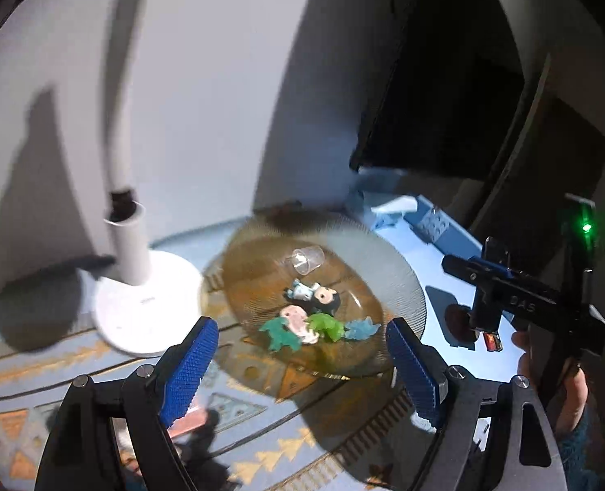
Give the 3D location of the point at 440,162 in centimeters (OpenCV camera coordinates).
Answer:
(30.6, -18.6, 47.5)

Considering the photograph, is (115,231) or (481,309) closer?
(115,231)

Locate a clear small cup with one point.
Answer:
(304, 260)

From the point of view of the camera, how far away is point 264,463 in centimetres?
17.3

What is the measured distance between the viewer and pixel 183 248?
1.150 feet

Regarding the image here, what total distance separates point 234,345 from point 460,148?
63.6 cm

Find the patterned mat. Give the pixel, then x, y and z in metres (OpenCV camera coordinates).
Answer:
(286, 441), at (-0.016, 0.200, 0.198)

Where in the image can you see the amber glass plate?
(404,294)

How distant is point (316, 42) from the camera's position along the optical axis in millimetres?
265

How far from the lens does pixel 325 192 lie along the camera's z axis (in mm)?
504

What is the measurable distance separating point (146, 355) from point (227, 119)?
0.303 m

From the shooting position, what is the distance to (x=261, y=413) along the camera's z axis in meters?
0.216

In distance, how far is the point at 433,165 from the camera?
0.466 meters

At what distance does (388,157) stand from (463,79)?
0.250 m

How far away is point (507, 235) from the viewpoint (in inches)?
55.63

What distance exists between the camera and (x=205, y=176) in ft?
1.061

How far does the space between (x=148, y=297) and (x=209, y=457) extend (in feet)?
0.650

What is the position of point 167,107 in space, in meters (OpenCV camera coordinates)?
(-0.155, -0.161, 0.227)

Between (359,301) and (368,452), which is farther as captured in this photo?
(359,301)

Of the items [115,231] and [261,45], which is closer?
[115,231]
